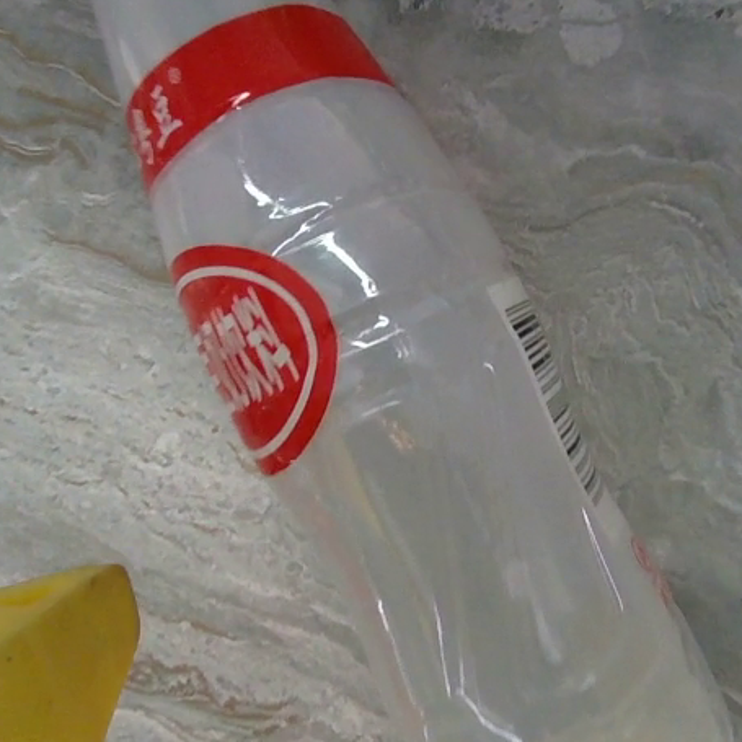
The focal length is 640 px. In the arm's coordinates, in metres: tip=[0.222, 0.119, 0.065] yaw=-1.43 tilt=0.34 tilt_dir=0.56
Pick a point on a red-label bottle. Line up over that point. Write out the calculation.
Red-label bottle: at (403, 450)
Going straight down, the gripper lands at: (444, 586)
Offset right in the picture ~ -0.005 m
Offset up in the picture ~ 0.020 m
Picture right, in the arm's axes = (cos(yaw), sin(yaw)) = (cos(-1.43), sin(-1.43)) = (0.140, -0.990)
Picture up, in the arm's axes = (-sin(yaw), cos(yaw)) = (0.990, 0.140)
Move = offset right * picture right + offset up * picture up = -0.005 * (0.140, -0.990) + 0.020 * (0.990, 0.140) = (0.019, 0.008) m
New position = tip + move = (0.222, 0.119) + (0.019, 0.008) = (0.241, 0.127) m
Distance to move = sqrt(0.019**2 + 0.008**2) = 0.021 m
Lined up before the move (within 0.02 m)? 0.021 >= 0.02, so no
